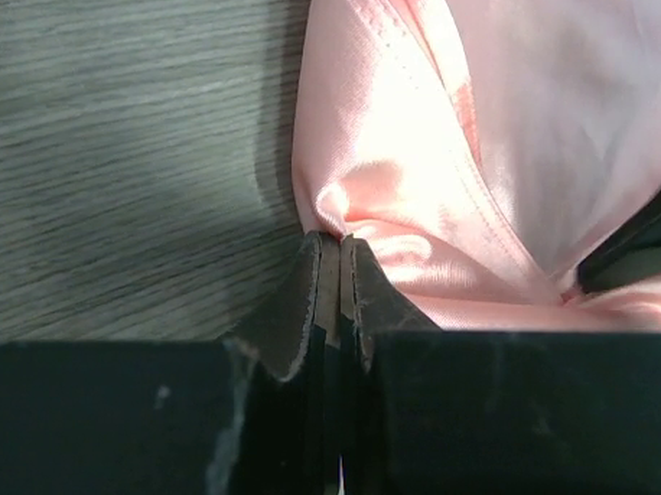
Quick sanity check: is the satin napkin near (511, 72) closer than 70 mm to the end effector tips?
nope
